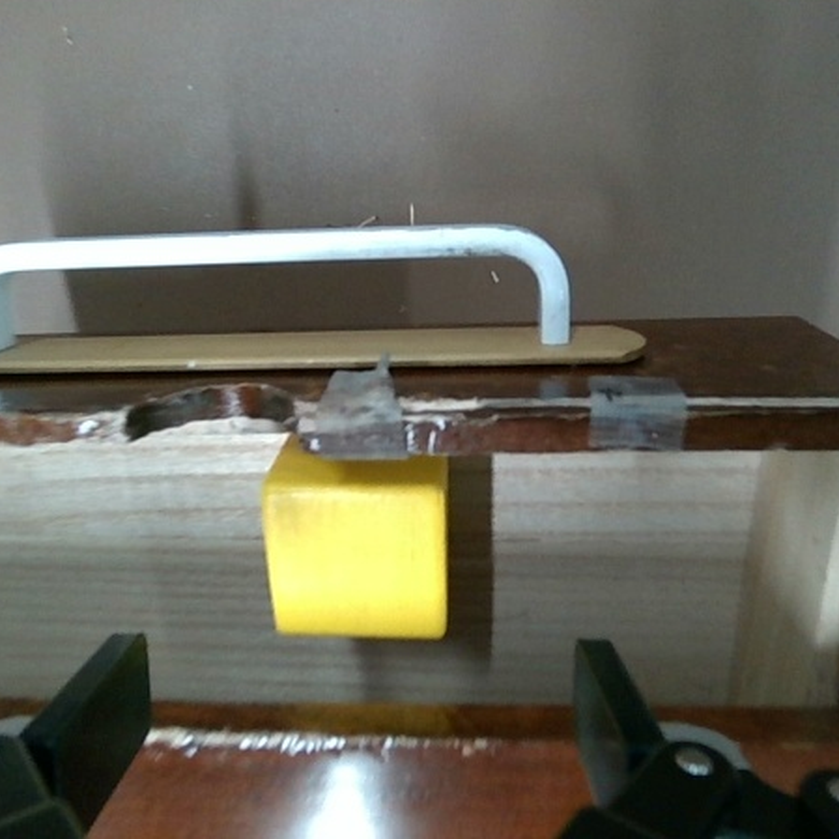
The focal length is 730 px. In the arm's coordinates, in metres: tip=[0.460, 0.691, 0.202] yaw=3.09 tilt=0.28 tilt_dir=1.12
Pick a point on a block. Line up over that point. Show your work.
Block: at (357, 546)
Where the gripper would land: (387, 570)
Error right in the image: about -0.008 m
Error up in the image: about 0.007 m
Image right, in the arm's axes = (cos(yaw), sin(yaw)) = (cos(3.09), sin(3.09)) = (-0.999, 0.052)
Image up, in the arm's axes = (-sin(yaw), cos(yaw)) = (-0.052, -0.999)
Move = error right * image right + error up * image up = -0.008 * (-0.999, 0.052) + 0.007 * (-0.052, -0.999) = (0.008, -0.007) m
Goal = tip + move = (0.460, 0.691) + (0.008, -0.007) = (0.468, 0.684) m
Length of the move = sqrt(0.008^2 + (-0.007)^2) = 0.011 m
Lined up before the move (within 0.02 m)? 0.011 < 0.02, so yes
